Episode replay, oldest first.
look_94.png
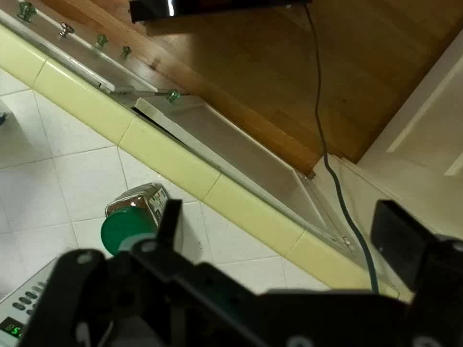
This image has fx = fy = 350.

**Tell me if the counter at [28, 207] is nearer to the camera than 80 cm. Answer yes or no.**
yes

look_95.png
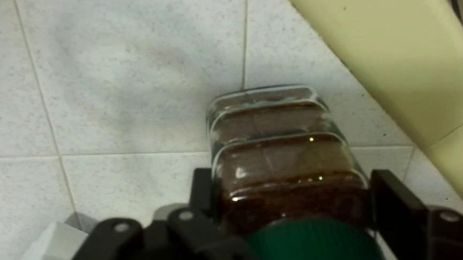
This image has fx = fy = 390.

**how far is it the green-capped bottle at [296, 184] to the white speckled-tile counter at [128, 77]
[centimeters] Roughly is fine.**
11

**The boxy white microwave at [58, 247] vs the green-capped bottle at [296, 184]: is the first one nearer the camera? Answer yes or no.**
no

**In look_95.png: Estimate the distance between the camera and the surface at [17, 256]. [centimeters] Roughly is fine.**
27

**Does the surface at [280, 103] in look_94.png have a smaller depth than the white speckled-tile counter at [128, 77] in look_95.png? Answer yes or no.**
no

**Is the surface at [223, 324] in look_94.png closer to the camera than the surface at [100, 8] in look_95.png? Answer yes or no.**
yes

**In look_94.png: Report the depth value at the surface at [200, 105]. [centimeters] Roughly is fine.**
109

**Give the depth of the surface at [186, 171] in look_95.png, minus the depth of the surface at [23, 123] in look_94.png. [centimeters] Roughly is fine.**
-29

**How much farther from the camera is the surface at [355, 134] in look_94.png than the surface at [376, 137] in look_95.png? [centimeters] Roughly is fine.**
113

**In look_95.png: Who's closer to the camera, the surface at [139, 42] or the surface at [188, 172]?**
surface at [139, 42]

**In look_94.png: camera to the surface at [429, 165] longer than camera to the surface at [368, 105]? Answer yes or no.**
no

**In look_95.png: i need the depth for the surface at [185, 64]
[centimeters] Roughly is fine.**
20

